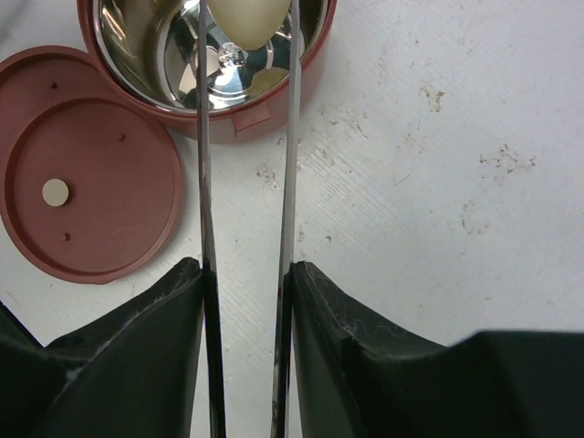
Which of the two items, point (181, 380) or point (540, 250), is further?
point (540, 250)

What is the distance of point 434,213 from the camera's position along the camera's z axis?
0.30 meters

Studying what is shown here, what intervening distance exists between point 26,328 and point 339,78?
1.052ft

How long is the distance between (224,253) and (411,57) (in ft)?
0.66

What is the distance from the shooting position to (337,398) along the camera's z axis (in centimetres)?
7.8

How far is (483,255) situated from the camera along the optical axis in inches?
11.67

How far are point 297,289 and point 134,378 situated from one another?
7.1 cm

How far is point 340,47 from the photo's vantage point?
302 millimetres

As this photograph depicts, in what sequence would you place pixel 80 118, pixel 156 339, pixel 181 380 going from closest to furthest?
pixel 156 339, pixel 181 380, pixel 80 118

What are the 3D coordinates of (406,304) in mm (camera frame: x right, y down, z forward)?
(83, 62, 297)

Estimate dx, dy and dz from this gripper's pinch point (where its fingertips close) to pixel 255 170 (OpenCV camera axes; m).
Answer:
(-0.011, -0.055, 0.153)

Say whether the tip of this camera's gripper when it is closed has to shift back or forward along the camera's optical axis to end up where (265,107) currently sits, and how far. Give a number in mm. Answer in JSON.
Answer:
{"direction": "forward", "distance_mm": 60}

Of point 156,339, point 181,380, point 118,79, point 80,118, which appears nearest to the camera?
point 156,339

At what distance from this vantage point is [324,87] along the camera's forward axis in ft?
0.99

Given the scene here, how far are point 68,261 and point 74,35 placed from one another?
0.18 meters

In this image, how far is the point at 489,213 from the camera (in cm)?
29.7

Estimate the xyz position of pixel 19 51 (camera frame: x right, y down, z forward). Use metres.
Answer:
(-0.218, -0.134, 0.295)

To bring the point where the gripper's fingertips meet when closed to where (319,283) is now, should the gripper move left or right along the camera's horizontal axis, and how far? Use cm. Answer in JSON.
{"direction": "right", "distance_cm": 2.5}

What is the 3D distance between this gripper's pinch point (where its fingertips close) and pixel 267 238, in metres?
0.15

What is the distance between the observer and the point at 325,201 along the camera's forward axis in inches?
11.80

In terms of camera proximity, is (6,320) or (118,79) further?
(6,320)

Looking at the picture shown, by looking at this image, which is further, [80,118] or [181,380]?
[80,118]

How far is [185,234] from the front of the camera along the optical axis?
0.30 meters

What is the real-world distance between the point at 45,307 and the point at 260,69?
10.10 inches

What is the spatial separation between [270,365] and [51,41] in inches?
12.44

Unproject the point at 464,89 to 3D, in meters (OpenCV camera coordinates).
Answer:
(0.125, -0.094, 0.299)

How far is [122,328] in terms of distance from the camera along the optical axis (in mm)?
78
